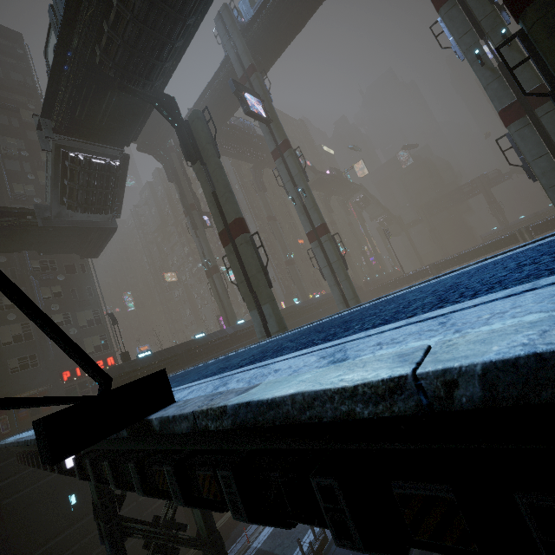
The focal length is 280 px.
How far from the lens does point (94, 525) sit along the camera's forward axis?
55.1 feet

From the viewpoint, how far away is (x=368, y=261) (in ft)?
252

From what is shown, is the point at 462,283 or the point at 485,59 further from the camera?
the point at 485,59

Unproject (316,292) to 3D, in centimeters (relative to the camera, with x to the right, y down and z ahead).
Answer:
(900, 354, 6469)

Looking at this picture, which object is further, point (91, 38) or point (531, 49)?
point (91, 38)

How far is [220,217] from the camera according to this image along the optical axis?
17.7 meters

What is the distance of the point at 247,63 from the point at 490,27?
20567 millimetres

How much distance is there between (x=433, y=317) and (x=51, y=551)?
24.1 metres

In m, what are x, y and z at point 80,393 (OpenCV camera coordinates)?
(-19.87, 11.66, 27.95)

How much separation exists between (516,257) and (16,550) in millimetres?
24708

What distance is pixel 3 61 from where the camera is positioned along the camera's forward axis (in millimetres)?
35125

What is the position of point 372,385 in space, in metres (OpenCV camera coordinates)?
(0.30, 0.34, 0.87)

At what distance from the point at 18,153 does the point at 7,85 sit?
11.5m

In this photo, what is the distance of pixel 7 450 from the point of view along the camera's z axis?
15.5m

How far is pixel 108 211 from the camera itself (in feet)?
74.0

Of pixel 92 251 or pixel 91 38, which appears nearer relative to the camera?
pixel 91 38

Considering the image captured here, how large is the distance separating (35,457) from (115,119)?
64.2 ft

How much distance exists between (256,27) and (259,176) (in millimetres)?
24842

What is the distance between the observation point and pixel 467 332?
111 centimetres

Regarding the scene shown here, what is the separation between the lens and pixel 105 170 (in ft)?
67.3

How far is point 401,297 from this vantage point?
3.84 meters

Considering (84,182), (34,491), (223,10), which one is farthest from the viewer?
(223,10)

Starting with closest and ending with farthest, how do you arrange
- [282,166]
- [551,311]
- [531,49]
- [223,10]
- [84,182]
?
[551,311]
[531,49]
[84,182]
[282,166]
[223,10]
